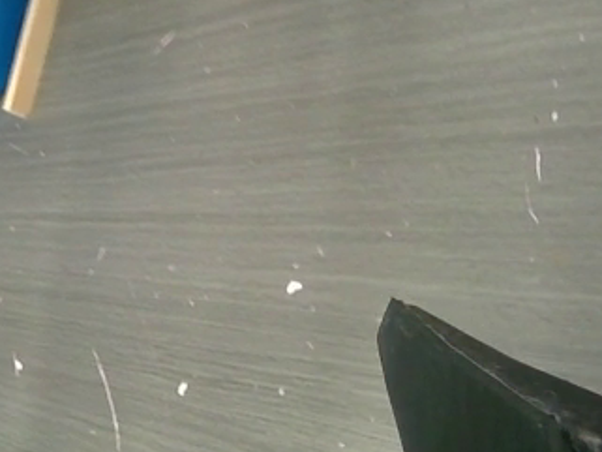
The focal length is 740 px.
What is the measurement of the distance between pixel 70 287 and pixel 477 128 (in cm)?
33.7

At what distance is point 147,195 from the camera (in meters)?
0.55

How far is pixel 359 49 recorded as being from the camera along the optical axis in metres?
0.47

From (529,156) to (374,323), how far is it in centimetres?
11.9

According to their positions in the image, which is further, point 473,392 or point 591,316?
point 591,316

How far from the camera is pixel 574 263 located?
37.2 cm

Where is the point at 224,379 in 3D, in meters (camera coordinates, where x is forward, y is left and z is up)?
(0.469, 0.050, -0.098)

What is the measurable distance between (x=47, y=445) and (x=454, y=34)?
412mm

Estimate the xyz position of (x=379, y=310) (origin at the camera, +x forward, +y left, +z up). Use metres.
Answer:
(0.420, -0.042, -0.047)

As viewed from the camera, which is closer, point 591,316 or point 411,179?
point 591,316

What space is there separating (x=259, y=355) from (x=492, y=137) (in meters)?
0.18

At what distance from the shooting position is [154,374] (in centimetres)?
50.3

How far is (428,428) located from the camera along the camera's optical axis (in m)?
0.13

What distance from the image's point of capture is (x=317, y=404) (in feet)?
1.41

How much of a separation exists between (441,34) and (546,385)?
36.2cm

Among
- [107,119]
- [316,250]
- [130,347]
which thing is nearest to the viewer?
[316,250]

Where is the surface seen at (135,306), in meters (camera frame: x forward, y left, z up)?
(0.528, 0.121, -0.059)

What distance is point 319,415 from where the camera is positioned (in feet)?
1.40

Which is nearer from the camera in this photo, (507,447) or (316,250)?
(507,447)

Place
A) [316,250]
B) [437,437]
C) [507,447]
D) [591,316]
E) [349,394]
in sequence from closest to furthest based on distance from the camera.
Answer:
1. [507,447]
2. [437,437]
3. [591,316]
4. [349,394]
5. [316,250]

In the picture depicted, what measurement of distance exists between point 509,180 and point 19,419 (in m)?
0.42

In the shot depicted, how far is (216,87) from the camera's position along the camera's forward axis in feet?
1.74

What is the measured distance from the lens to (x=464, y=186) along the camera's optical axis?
0.41 metres
